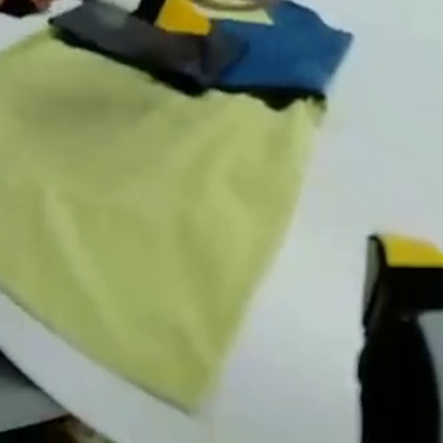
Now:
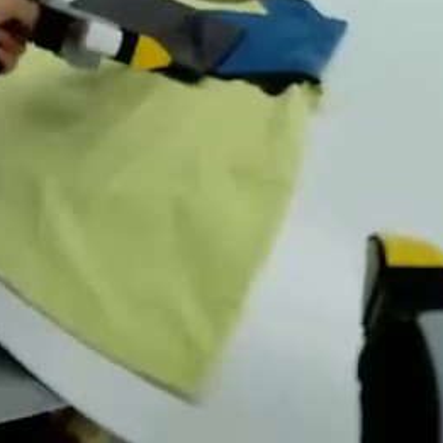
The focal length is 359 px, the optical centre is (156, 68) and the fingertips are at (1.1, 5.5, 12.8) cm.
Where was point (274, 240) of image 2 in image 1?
[276, 253]
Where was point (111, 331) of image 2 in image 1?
[112, 343]
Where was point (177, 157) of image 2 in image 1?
[180, 170]
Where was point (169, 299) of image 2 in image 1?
[169, 311]
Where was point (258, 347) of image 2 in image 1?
[258, 358]
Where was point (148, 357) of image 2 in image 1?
[149, 368]
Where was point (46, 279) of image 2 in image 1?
[48, 288]
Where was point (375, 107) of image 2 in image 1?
[379, 123]
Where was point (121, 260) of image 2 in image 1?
[123, 272]
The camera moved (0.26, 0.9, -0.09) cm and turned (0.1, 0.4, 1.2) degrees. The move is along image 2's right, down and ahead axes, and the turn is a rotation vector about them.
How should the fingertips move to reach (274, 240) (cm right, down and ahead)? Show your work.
In image 1: (276, 253)
Lens distortion: too large to triangulate
Estimated depth ~ 18.8 cm
Right of the camera ~ 7.0 cm
Down from the camera ~ 10.2 cm
From the fingertips = (right, down, depth) - fingertips = (7.0, 10.2, 18.8) - (1.1, 5.5, 12.8) = (5.9, 4.7, 6.0) cm
Between the fingers? no
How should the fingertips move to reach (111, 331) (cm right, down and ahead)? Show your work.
In image 1: (112, 343)
Lens distortion: too large to triangulate
Estimated depth ~ 15.6 cm
Right of the camera ~ -2.5 cm
Down from the camera ~ 14.4 cm
From the fingertips = (right, down, depth) - fingertips = (-2.5, 14.4, 15.6) - (1.1, 5.5, 12.8) = (-3.6, 8.9, 2.8) cm
Between the fingers? no
